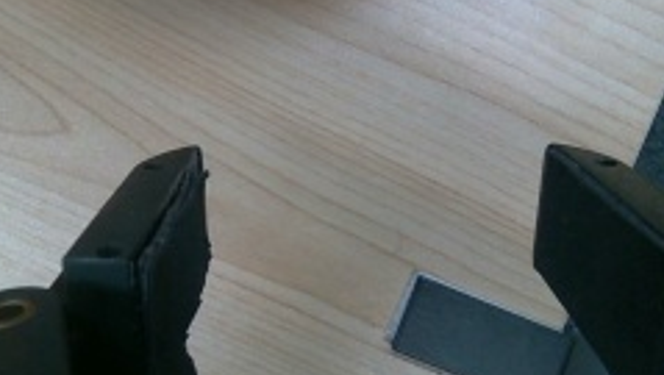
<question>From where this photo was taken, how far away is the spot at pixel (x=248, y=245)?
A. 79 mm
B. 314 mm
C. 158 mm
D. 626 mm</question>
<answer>C</answer>
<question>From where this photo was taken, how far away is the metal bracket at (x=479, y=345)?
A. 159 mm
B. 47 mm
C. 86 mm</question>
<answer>A</answer>
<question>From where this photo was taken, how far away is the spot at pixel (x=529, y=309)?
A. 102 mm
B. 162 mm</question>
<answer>B</answer>
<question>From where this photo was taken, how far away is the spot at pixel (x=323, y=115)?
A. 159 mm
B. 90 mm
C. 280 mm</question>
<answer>A</answer>
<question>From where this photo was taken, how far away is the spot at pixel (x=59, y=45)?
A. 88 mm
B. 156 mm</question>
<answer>B</answer>
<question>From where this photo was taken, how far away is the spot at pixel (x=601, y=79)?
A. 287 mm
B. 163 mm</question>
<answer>B</answer>
